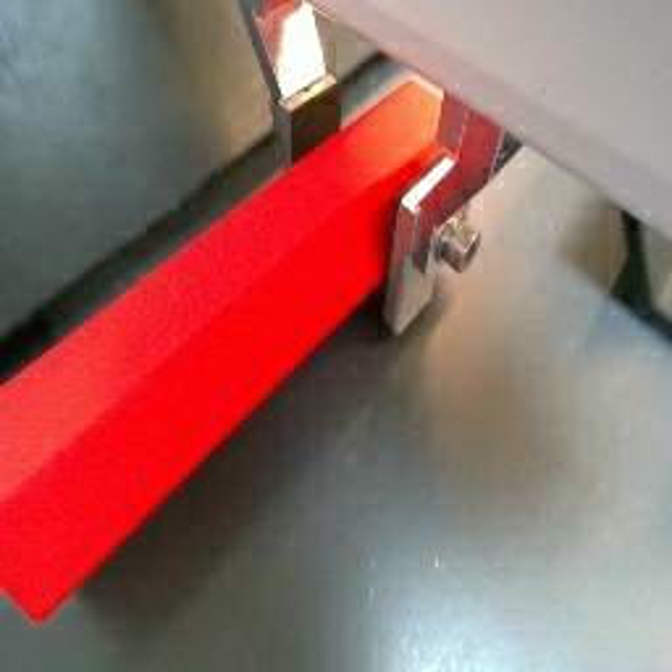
- Which is closer to where the photo was taken from, point <93, 169> or point <219, 334>?
- point <219, 334>
- At what distance from the camera does point <129, 371> appear?
- 3.6 in
- Distance of point <93, 169> relative to point <124, 122>?
- 0.7 in
- Which one's further back, point <124, 122> or point <242, 526>?
- point <124, 122>
